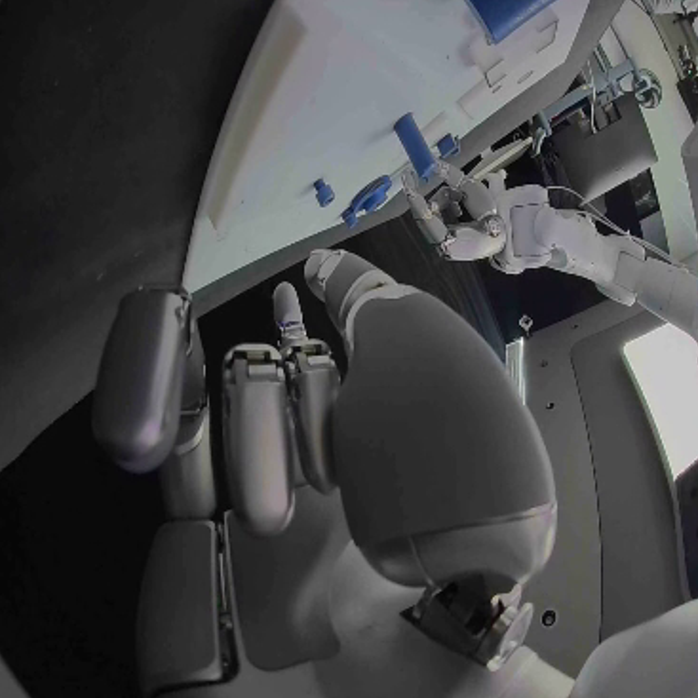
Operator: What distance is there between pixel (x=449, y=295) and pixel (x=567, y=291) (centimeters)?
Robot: 255.7
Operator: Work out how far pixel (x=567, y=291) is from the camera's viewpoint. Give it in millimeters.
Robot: 2841
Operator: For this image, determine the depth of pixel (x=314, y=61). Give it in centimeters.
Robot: 6.8
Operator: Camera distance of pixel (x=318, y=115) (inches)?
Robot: 3.9
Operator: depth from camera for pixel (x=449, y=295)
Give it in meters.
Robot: 1.904
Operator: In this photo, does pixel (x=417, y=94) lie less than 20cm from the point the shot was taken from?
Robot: Yep
